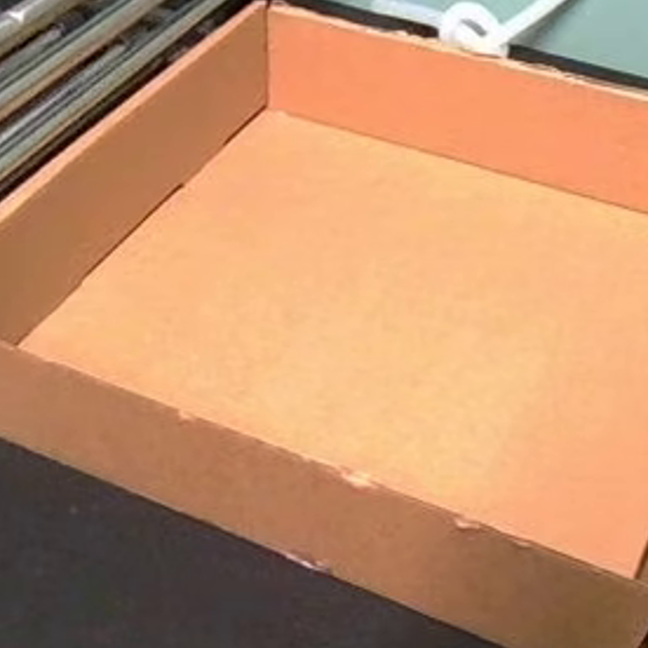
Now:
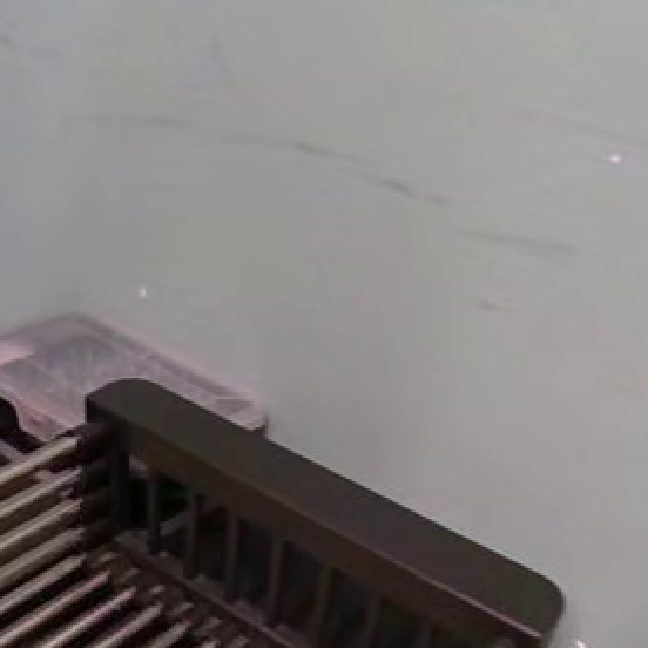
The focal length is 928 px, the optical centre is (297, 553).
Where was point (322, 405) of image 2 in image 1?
out of view
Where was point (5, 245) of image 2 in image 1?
out of view
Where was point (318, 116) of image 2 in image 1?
out of view
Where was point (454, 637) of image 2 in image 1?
out of view
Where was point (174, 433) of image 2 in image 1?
out of view
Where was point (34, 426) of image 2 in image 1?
out of view
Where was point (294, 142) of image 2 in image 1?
out of view
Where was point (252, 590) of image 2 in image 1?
out of view
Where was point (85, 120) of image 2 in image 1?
out of view
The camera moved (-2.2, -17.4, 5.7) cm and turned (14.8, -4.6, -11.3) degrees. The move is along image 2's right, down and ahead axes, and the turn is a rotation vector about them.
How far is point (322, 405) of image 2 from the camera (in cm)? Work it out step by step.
Match in image 1: out of view, so can't triangulate
Depth ≈ 45.0 cm
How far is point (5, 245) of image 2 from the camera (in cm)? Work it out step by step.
Match in image 1: out of view, so can't triangulate
Depth ≈ 57.7 cm
